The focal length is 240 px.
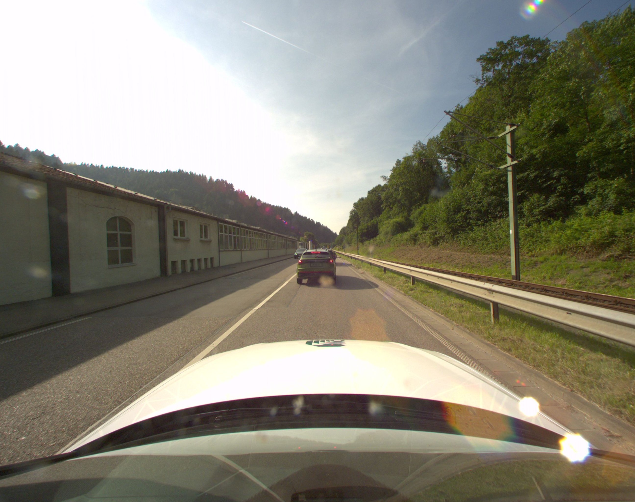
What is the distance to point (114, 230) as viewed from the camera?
1053 centimetres

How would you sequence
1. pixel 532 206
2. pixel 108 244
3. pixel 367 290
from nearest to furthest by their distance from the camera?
pixel 367 290
pixel 108 244
pixel 532 206

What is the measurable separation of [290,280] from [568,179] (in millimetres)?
23326

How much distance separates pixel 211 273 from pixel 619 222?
74.6 feet

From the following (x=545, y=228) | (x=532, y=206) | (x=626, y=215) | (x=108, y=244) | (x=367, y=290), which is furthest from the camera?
(x=532, y=206)

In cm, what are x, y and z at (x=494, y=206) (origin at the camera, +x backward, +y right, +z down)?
(-2346, 1698, -420)

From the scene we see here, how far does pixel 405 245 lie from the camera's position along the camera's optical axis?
42413 millimetres

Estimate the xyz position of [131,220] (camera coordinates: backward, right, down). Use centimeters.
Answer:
(-1132, -905, -136)

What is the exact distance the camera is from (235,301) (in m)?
6.83

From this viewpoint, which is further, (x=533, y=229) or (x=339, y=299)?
(x=533, y=229)

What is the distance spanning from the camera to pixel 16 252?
7062mm

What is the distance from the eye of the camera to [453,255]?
2451cm

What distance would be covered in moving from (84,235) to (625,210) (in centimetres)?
2849

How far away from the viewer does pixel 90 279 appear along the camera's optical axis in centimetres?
924

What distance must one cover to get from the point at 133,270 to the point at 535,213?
1096 inches

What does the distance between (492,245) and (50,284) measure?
2757 centimetres

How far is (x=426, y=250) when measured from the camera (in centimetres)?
3163

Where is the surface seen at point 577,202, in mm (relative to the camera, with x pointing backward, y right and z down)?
(-19580, 21091, -3793)

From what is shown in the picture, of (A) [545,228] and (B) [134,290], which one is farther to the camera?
(A) [545,228]

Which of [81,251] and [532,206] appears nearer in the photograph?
[81,251]

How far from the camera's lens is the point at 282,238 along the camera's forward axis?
5028 centimetres

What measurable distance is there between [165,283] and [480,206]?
27.1 metres

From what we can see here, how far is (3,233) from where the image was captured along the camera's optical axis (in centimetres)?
677
